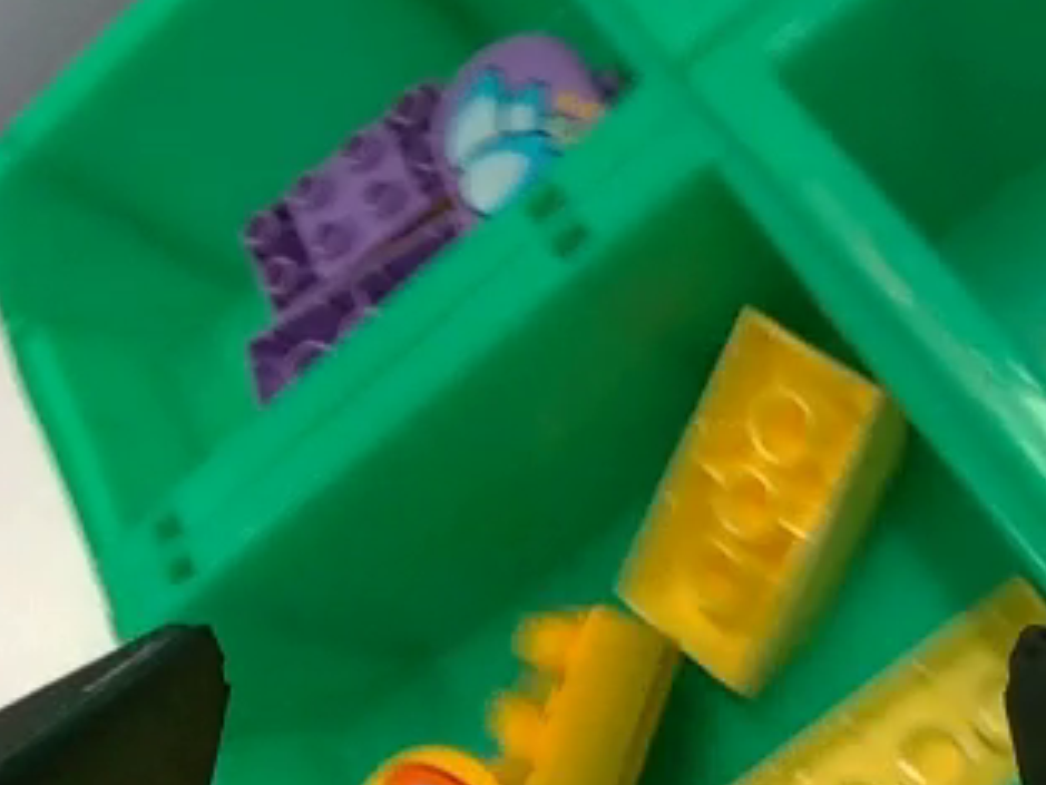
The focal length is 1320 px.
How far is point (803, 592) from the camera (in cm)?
23.3
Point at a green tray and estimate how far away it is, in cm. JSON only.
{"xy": [987, 118], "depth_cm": 22.7}
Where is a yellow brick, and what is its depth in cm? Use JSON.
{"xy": [787, 459], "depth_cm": 23.1}
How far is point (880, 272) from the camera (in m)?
0.175
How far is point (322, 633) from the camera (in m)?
0.252
